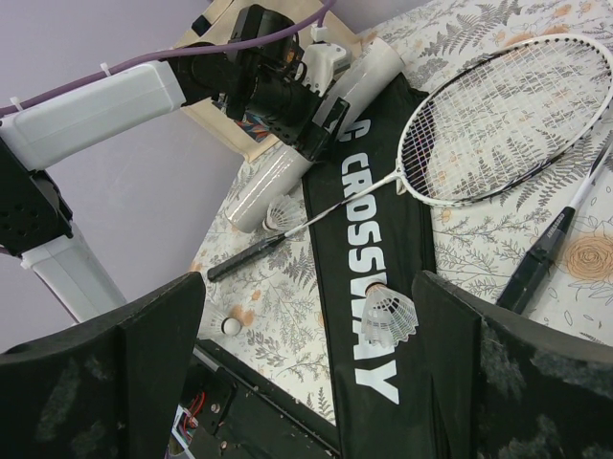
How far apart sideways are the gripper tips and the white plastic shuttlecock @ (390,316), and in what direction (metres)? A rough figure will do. 0.09 m to the right
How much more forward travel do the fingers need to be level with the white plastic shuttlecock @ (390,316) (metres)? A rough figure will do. about 0.12 m
